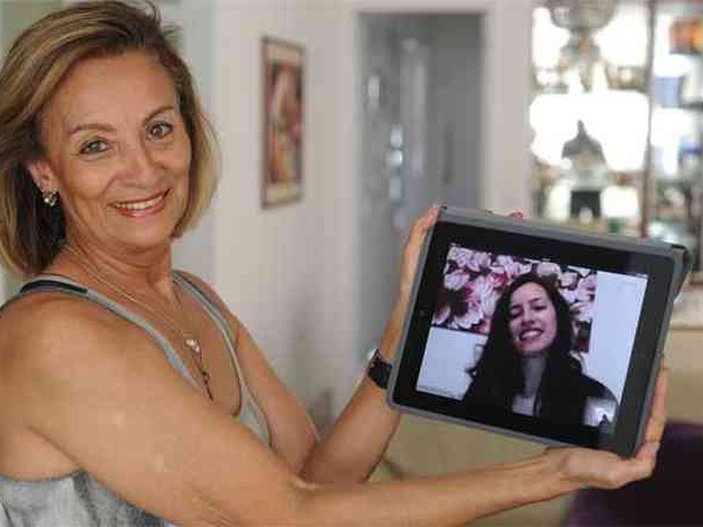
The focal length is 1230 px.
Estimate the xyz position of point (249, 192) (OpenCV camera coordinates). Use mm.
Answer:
(-397, -275, 4765)

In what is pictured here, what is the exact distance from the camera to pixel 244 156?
4.70 m

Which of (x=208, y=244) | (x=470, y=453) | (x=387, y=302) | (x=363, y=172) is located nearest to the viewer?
(x=470, y=453)

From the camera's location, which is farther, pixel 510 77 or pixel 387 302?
pixel 387 302

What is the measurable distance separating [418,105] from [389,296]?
4.50 feet

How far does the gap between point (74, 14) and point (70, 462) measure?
467mm

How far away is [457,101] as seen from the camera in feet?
28.9

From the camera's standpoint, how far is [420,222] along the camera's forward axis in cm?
133

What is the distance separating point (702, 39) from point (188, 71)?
20.9ft

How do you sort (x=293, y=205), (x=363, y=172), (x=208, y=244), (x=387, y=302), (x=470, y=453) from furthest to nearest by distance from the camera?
1. (x=387, y=302)
2. (x=363, y=172)
3. (x=293, y=205)
4. (x=208, y=244)
5. (x=470, y=453)

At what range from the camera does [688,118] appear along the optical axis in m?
7.36

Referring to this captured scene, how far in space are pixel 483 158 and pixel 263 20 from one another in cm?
200

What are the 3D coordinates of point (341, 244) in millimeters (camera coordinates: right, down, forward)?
(-53, -100, 6531)

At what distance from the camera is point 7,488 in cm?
125

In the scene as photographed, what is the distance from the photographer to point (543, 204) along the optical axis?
713 cm

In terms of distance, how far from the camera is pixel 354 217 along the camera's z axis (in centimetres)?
658

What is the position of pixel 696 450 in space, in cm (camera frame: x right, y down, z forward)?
(75, 41, 266)

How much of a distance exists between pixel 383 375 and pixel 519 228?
314 mm

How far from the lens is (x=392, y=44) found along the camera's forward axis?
7.59 m

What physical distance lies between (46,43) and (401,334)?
1.61ft

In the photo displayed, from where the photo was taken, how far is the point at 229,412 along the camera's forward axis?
4.67ft

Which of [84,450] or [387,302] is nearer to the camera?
[84,450]
